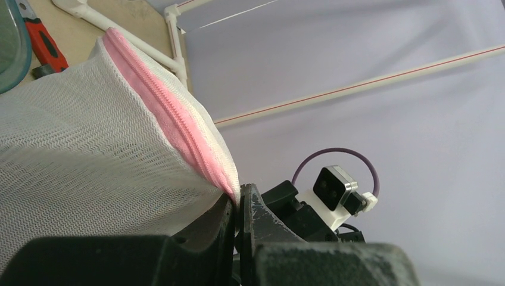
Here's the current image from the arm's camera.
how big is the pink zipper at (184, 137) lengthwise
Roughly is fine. Maybe 10 centimeters.
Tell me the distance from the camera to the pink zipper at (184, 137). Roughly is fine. I'd estimate 12 centimeters.
